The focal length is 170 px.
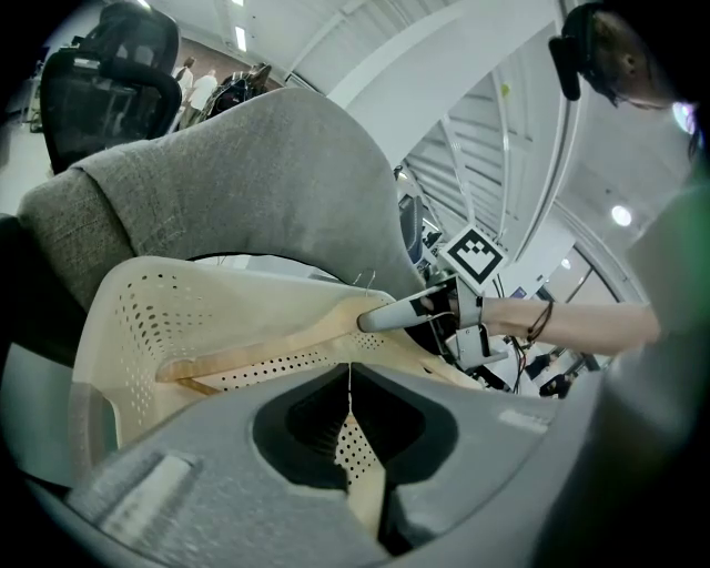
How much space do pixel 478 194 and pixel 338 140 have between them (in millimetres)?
1803

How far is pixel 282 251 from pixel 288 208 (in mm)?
75

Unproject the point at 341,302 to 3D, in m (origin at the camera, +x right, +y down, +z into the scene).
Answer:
(-0.014, 0.027, 0.222)

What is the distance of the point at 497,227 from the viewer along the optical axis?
4.825 ft

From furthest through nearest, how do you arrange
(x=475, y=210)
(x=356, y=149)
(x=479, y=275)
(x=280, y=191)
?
(x=475, y=210) → (x=356, y=149) → (x=280, y=191) → (x=479, y=275)

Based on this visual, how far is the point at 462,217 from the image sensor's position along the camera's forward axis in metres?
1.100

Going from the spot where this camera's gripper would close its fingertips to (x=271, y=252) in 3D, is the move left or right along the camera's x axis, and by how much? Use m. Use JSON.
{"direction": "left", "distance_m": 0.140}

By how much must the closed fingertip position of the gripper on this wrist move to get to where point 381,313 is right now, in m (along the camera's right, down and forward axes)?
(0.027, -0.017, 0.082)

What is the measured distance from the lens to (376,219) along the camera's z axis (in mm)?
310

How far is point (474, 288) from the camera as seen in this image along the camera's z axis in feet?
0.482

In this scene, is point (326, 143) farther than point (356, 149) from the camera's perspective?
No

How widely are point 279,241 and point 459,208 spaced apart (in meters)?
1.232

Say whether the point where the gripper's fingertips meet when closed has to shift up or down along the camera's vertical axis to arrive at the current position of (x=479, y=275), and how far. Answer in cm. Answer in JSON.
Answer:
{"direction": "up", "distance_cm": 6.0}

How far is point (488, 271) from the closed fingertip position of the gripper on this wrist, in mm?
155

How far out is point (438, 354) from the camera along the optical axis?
0.664 feet

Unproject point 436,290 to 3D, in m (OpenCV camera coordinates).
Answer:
(0.095, 0.009, 0.176)

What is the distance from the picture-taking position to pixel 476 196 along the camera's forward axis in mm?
1384

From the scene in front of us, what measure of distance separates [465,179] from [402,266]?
0.783m

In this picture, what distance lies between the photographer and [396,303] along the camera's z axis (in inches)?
7.38

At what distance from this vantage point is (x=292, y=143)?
17.6cm

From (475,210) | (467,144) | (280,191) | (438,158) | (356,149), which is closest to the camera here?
(280,191)

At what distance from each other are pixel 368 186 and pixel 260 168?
0.190 metres

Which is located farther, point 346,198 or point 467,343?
point 346,198

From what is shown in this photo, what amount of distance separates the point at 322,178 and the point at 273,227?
110 mm

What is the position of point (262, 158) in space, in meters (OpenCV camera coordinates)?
(-0.105, -0.147, 0.157)

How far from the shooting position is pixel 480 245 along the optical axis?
157 millimetres

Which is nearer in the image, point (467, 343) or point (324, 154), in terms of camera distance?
point (467, 343)
